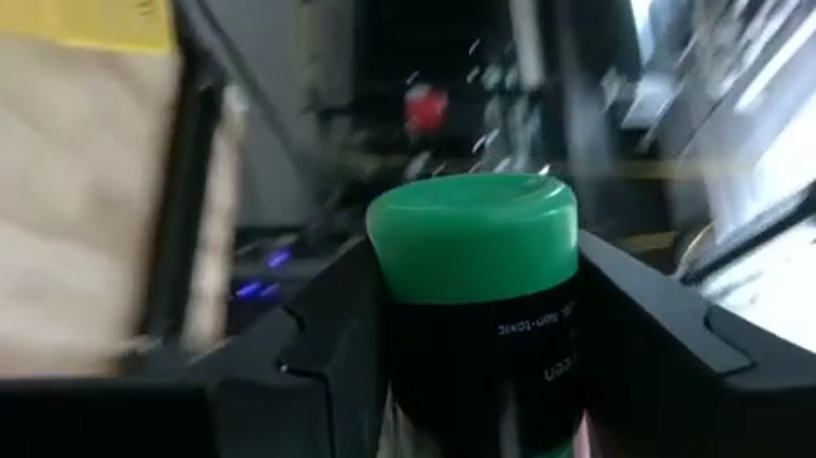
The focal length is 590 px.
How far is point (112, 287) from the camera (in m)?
0.50
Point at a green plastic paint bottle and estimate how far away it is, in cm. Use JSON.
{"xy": [471, 232], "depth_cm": 8.0}
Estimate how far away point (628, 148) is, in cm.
484.7
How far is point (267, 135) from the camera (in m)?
3.59
